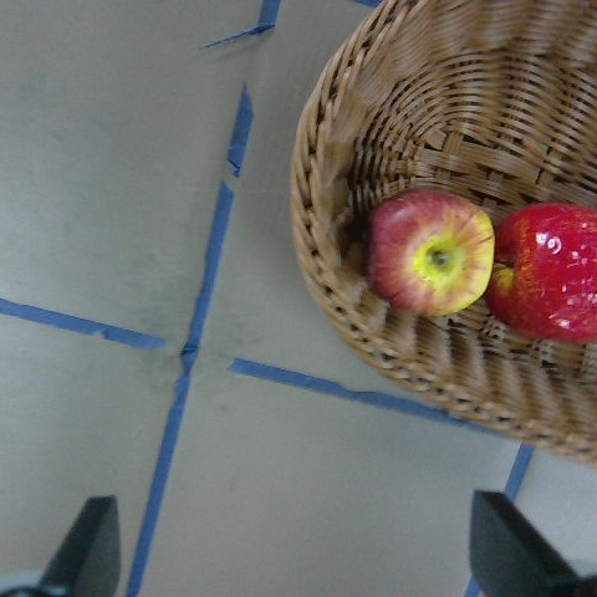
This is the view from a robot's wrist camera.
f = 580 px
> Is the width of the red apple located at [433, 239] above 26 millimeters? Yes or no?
yes
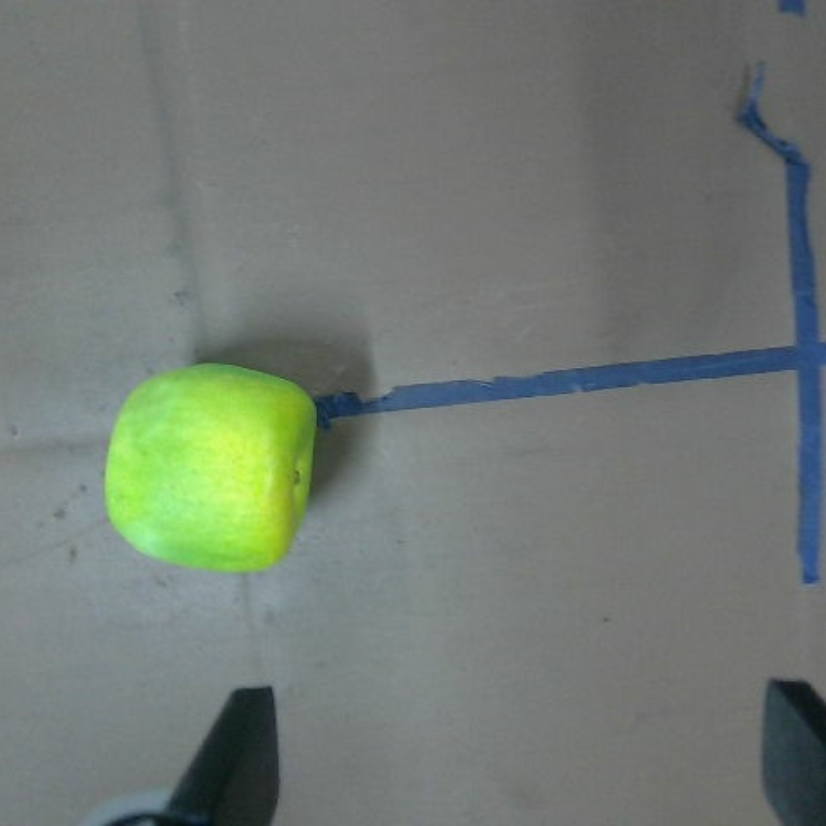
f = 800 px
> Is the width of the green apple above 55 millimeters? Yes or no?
yes
